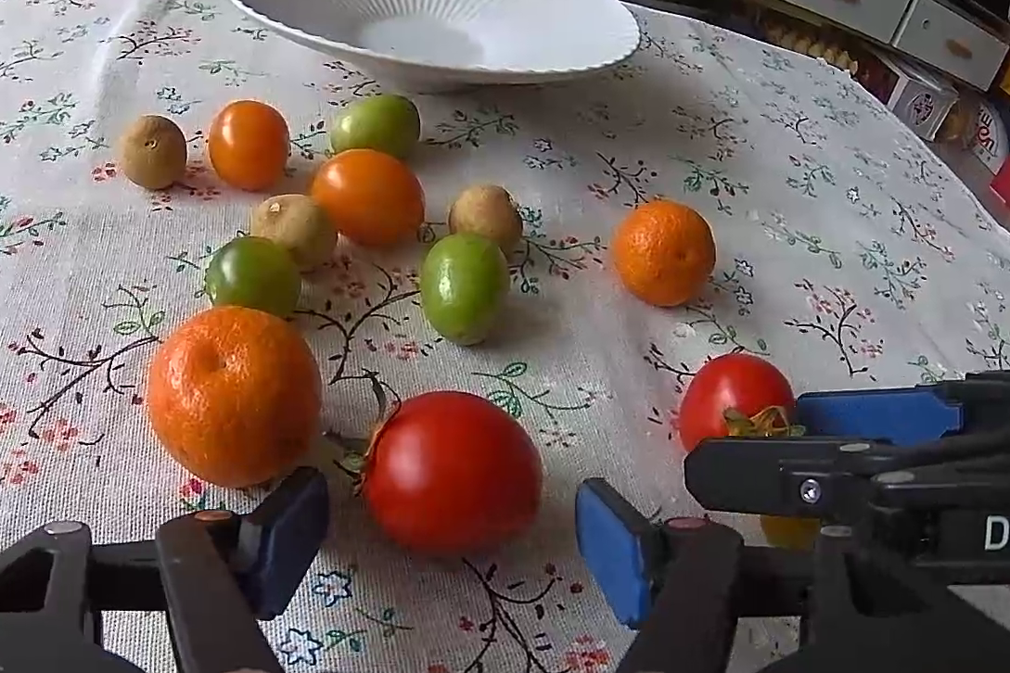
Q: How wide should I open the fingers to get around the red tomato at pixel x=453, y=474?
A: approximately 0.039 meters
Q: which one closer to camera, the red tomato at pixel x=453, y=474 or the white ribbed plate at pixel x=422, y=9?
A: the red tomato
